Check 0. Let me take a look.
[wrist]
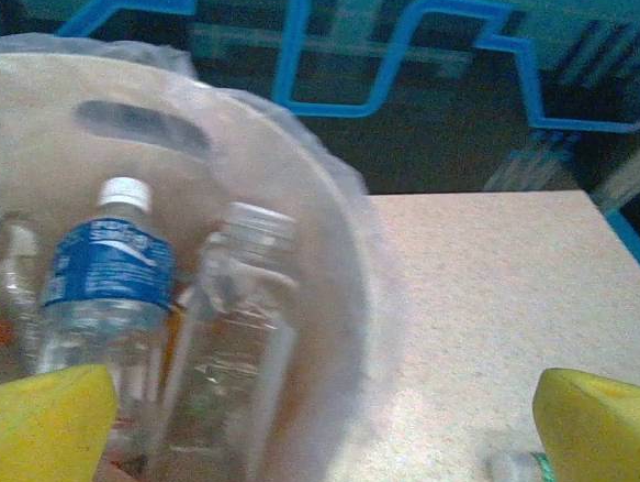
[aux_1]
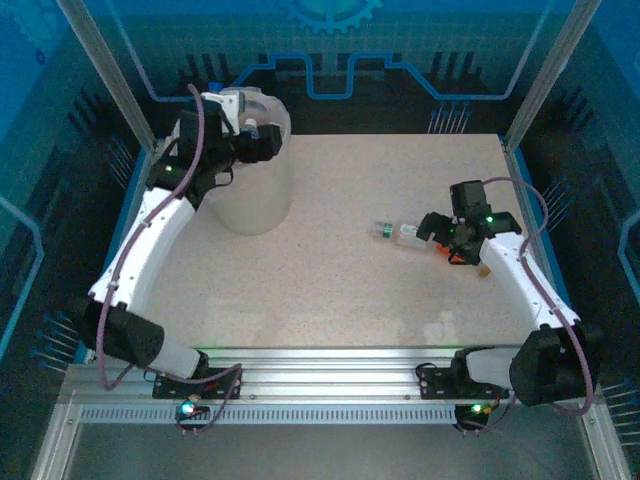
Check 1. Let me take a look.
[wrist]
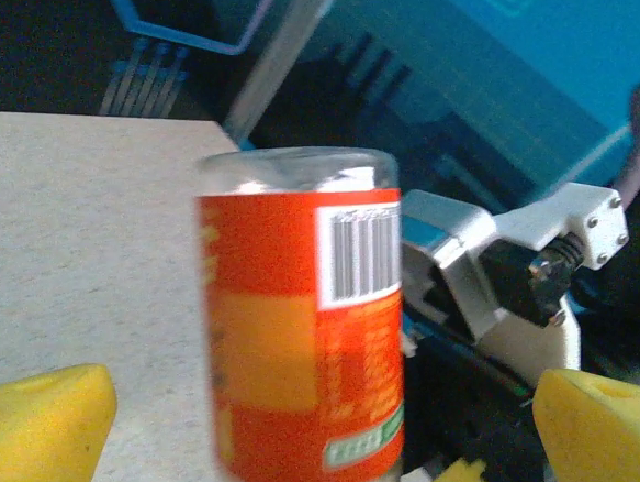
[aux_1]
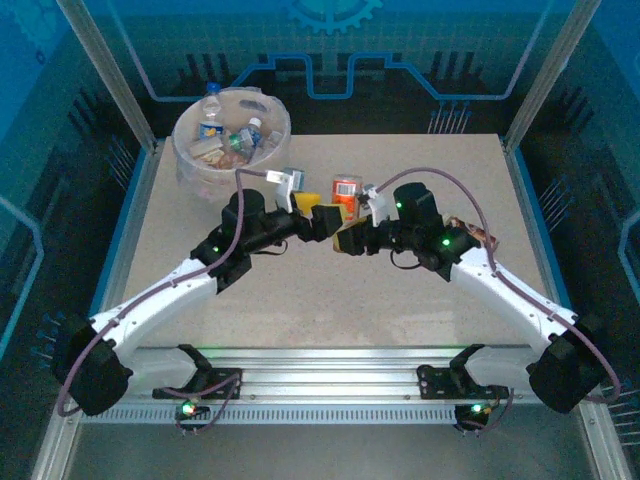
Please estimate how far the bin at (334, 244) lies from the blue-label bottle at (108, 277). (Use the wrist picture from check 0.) 120 millimeters
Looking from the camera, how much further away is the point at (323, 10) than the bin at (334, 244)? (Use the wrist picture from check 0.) 186 millimeters
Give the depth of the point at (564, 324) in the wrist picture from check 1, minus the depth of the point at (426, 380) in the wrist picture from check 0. -369 millimeters
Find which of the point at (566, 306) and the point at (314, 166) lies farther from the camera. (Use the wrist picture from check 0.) the point at (566, 306)
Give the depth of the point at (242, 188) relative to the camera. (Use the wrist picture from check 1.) 101 millimeters
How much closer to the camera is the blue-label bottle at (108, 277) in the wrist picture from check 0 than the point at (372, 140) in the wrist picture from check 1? 509 millimeters
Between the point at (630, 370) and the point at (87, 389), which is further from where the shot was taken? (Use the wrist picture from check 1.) the point at (630, 370)
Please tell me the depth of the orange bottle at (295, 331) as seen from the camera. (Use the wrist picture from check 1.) 99 millimeters
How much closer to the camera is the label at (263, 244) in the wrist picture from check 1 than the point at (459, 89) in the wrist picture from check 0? 420 millimeters
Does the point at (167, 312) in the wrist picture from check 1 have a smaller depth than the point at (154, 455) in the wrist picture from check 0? no
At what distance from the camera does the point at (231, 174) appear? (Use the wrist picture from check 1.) 102 millimeters
